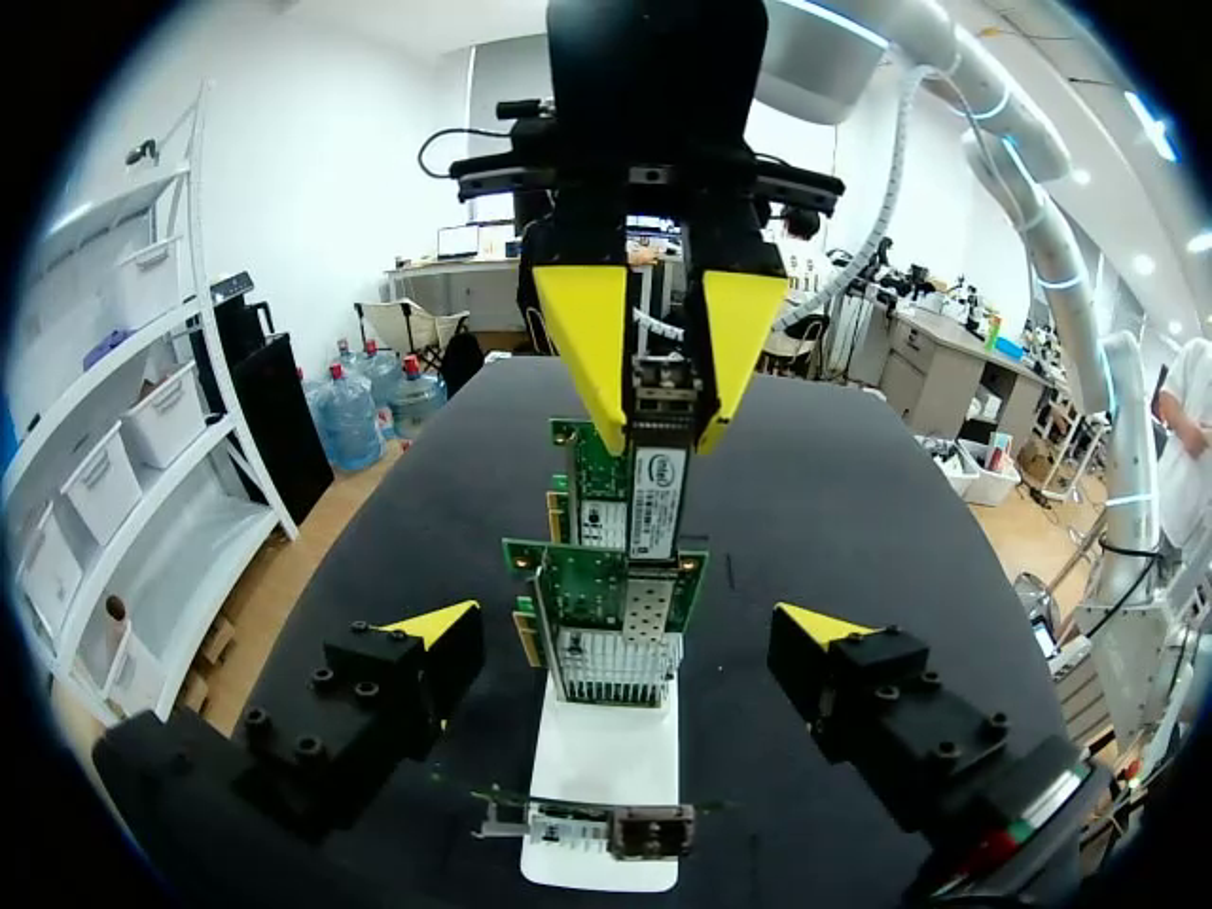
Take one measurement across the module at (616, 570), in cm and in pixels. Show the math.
Physical size ≈ 6.8 cm
Edges: (504, 541), (698, 592)
Apparent size = √((698 − 504)² + (592 − 541)²) = 201 px
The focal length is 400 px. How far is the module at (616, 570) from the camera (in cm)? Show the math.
Distance = focal length × physical size / apparent size = 400 × 6.8 / 201 = 13.5 cm
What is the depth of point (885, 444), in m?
0.474
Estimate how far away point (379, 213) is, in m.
1.822
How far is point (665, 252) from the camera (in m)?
2.268
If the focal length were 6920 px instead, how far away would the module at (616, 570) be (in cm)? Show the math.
Distance = focal length × physical size / apparent size = 6920 × 6.8 / 201 = 234.1 cm
